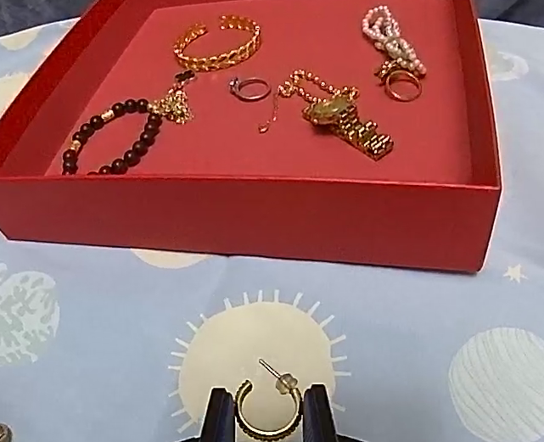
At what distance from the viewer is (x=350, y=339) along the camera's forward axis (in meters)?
0.195

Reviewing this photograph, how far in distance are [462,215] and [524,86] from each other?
15.1cm

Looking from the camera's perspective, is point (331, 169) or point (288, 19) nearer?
point (331, 169)

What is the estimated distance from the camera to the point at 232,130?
28.2 cm

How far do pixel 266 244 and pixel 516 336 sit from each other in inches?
4.24

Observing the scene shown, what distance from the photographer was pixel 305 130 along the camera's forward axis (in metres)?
0.272

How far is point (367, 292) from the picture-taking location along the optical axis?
0.207 metres

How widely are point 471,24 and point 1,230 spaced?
266 millimetres

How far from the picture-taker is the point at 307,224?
0.649ft

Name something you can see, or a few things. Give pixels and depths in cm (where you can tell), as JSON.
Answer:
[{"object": "red tray", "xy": [231, 213], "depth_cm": 20.2}, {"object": "gold hoop earring", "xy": [264, 417]}]

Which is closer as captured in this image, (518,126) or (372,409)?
(372,409)

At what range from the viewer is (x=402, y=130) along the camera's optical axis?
25.9cm

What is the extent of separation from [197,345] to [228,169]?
0.321 ft

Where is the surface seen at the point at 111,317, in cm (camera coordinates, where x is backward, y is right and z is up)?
(-21.7, -7.0, -4.1)

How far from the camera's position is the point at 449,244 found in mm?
189

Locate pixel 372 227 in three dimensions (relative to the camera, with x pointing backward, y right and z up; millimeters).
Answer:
(-192, 37, -2)

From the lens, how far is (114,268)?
234 mm

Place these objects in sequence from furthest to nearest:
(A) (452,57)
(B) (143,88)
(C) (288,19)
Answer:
(C) (288,19) → (B) (143,88) → (A) (452,57)
